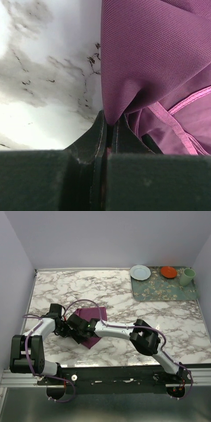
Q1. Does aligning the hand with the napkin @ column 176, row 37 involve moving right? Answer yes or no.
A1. yes

